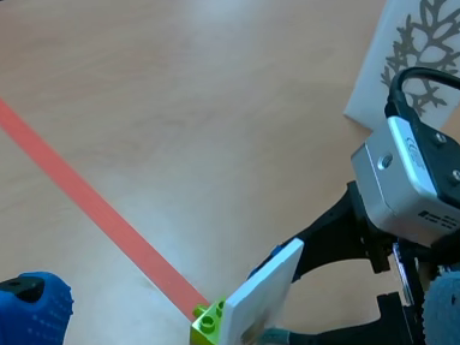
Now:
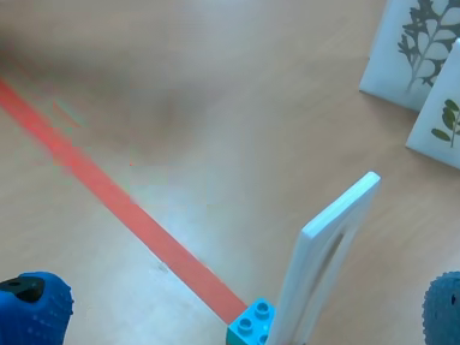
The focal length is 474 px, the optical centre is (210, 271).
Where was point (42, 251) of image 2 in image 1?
[26, 264]
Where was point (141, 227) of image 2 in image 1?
[126, 243]
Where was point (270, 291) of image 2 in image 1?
hidden
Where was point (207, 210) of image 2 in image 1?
[192, 228]
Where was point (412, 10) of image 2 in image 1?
[395, 43]
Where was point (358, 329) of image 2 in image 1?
hidden
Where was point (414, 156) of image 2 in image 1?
hidden
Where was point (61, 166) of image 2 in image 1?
[48, 179]
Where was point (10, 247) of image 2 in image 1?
out of view
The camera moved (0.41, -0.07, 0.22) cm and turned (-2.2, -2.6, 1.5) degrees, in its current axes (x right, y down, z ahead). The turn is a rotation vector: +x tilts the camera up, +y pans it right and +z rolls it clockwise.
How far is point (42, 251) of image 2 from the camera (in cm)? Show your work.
In image 1: (26, 264)
Lens distortion: small
Corrected for the turn = (26, 264) rotated by (2.2, 2.6, -1.5) degrees = (50, 251)
Parallax in x = 50 - 42 = 8 px, too small to triangulate
Depth: about 32.6 cm
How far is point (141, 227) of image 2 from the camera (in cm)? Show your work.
In image 1: (126, 243)
Lens distortion: small
Corrected for the turn = (126, 243) rotated by (2.2, 2.6, -1.5) degrees = (147, 227)
Parallax in x = 147 - 141 = 6 px, too small to triangulate
Depth: about 34.1 cm
